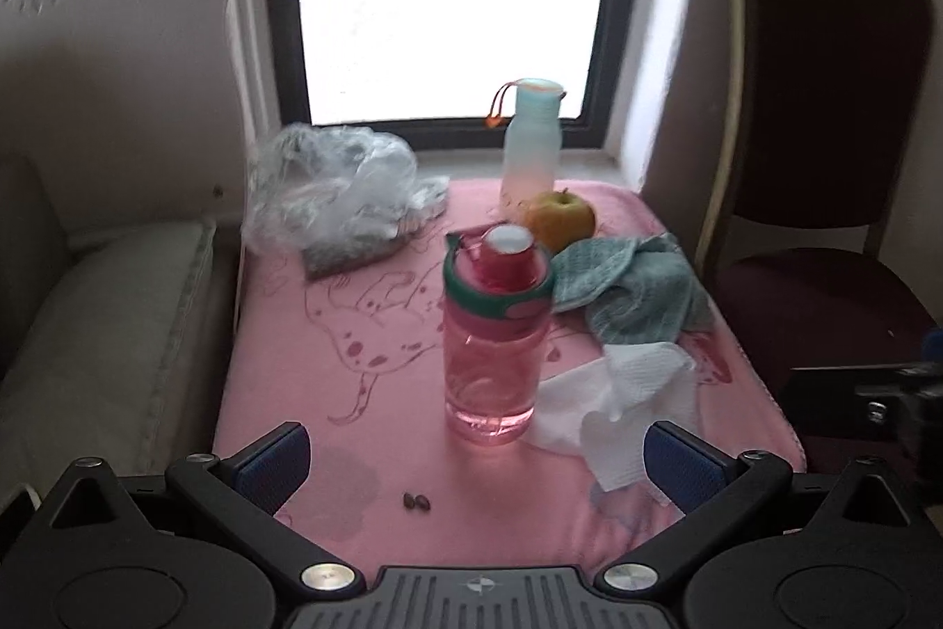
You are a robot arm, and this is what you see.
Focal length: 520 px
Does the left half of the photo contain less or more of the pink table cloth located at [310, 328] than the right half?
more

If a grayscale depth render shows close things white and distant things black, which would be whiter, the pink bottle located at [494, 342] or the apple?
the pink bottle

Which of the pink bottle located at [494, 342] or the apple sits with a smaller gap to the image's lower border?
the pink bottle

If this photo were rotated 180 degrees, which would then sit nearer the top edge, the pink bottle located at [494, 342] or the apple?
the pink bottle

